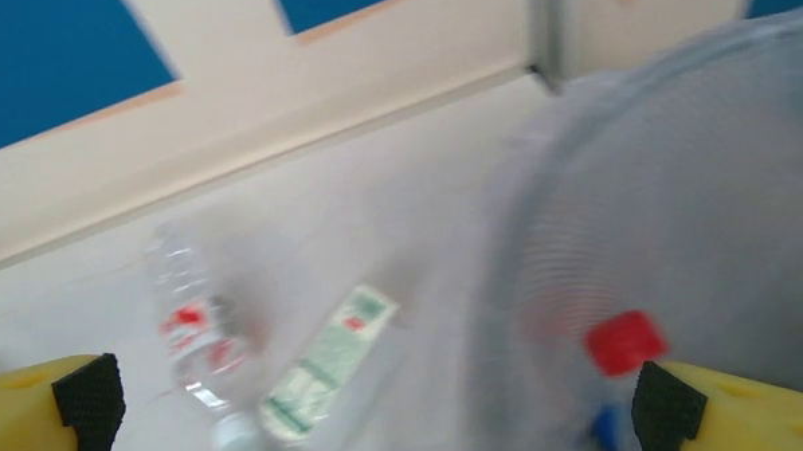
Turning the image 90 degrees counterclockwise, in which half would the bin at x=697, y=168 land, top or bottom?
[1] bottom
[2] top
[2]
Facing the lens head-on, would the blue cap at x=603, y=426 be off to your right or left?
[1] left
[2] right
[1]
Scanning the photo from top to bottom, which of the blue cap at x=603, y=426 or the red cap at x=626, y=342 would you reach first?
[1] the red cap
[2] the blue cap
[1]
